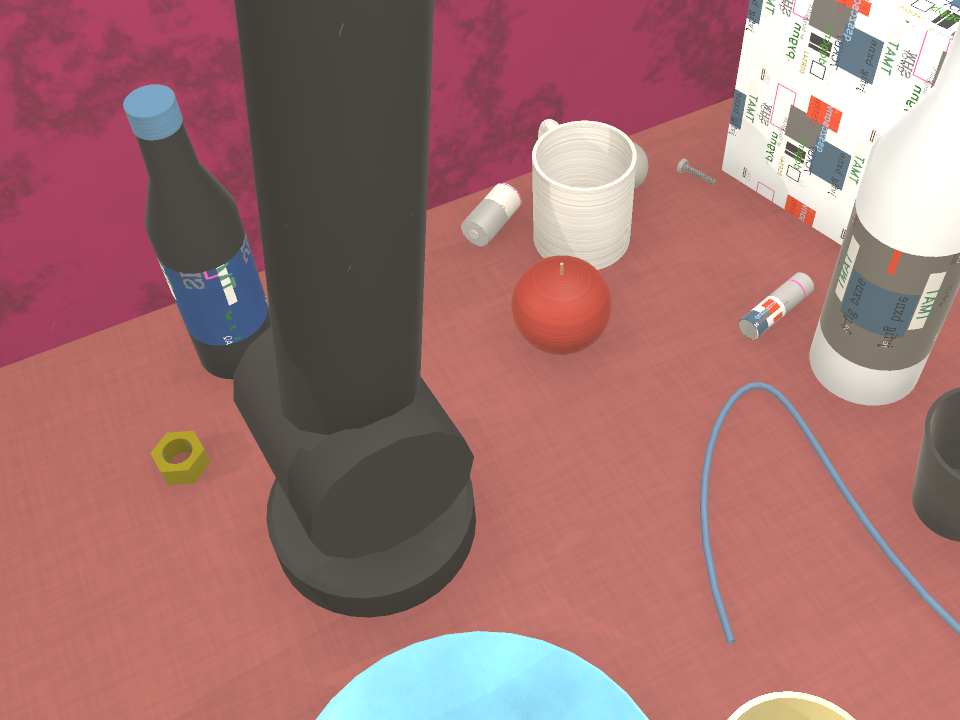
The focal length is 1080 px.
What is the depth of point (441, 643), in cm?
63.6
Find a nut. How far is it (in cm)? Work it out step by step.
Pixel: (176, 447)
Edges: (167, 433), (194, 482)
Apparent size = √((194 − 167)² + (482 − 433)²) = 56 px
Actual size ≈ 4.0 cm
Distance = focal length × actual size / apparent size = 1080 × 4.0 / 56 = 77.1 cm
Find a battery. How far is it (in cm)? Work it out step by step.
Pixel: (491, 214)
Edges: (469, 239), (514, 189)
Apparent size = √((514 − 469)² + (239 − 189)²) = 67 px
Actual size ≈ 5.6 cm
Distance = focal length × actual size / apparent size = 1080 × 5.6 / 67 = 90.3 cm
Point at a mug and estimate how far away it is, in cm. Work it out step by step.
Pixel: (583, 211)
Edges: (533, 190), (632, 198)
Apparent size = √((632 − 533)² + (198 − 190)²) = 99 px
Actual size ≈ 7.3 cm
Distance = focal length × actual size / apparent size = 1080 × 7.3 / 99 = 79.6 cm
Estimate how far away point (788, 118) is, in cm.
81.2
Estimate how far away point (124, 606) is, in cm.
68.7
